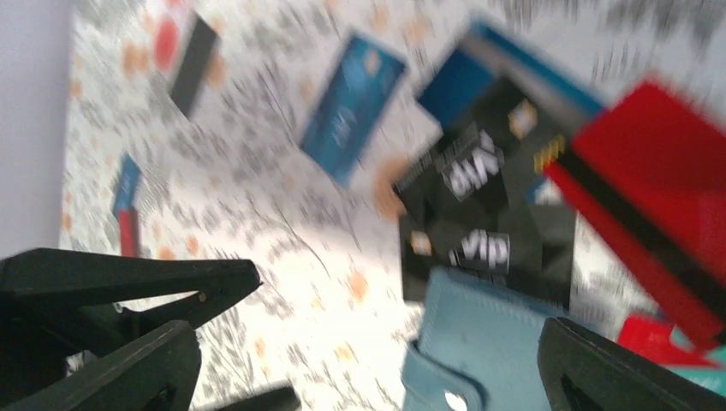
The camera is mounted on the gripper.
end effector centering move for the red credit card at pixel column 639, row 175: right by 101mm and up by 23mm
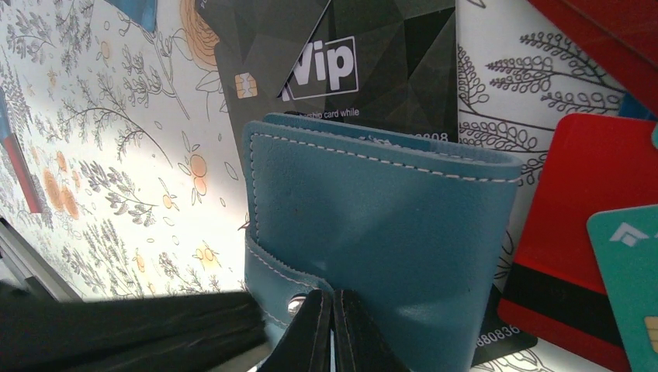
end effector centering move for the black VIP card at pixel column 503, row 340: right by 44mm and down by 3mm
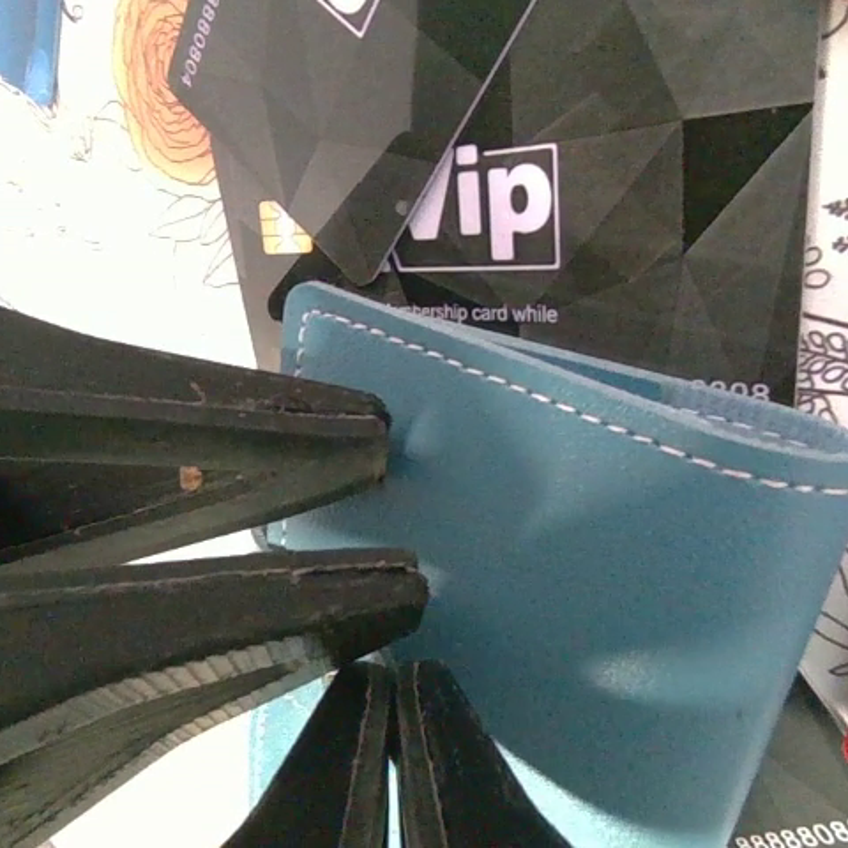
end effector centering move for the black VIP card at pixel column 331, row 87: left by 11mm and up by 70mm
